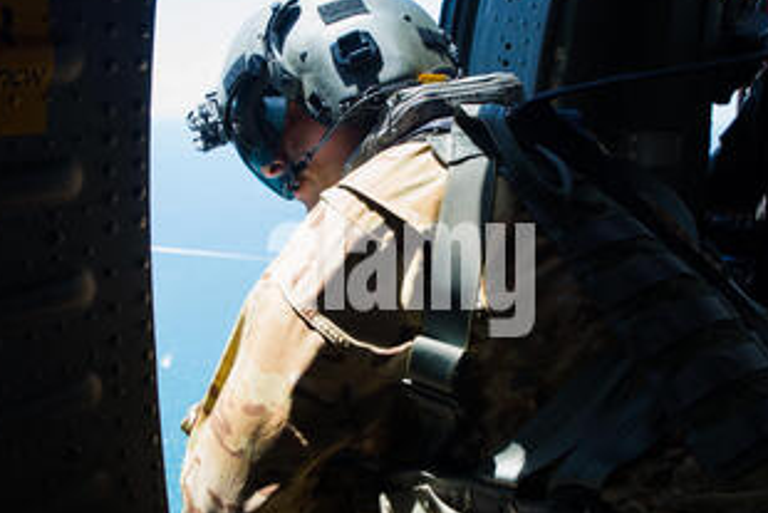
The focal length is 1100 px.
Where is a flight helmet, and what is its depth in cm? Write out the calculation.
Position in the image: (318, 68)
Edges: (196, 132), (427, 13)
Span in the image = √((427 − 196)² + (132 − 13)²) = 260 px
Physical span ≈ 34.6 cm
Depth = focal length × physical span / span in the image = 1100 × 34.6 / 260 = 146.4 cm
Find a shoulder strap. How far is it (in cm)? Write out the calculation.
Position in the image: (449, 288)
Edges: (429, 459), (469, 140)
Span in the image = √((469 − 429)² + (459 − 140)²) = 321 px
Physical span ≈ 32.7 cm
Depth = focal length × physical span / span in the image = 1100 × 32.7 / 321 = 112.1 cm
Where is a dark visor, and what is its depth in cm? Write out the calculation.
Position in the image: (256, 120)
Edges: (241, 60), (278, 194)
Span in the image = √((278 − 241)² + (194 − 60)²) = 139 px
Physical span ≈ 19.5 cm
Depth = focal length × physical span / span in the image = 1100 × 19.5 / 139 = 154.3 cm
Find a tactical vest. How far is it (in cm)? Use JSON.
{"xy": [608, 392], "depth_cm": 111.1}
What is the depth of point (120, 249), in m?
0.973
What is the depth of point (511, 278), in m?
1.128
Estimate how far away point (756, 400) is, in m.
1.061
